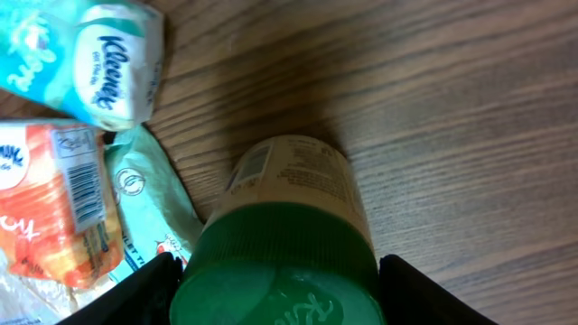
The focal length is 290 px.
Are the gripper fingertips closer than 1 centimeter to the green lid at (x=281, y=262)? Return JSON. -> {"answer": false}
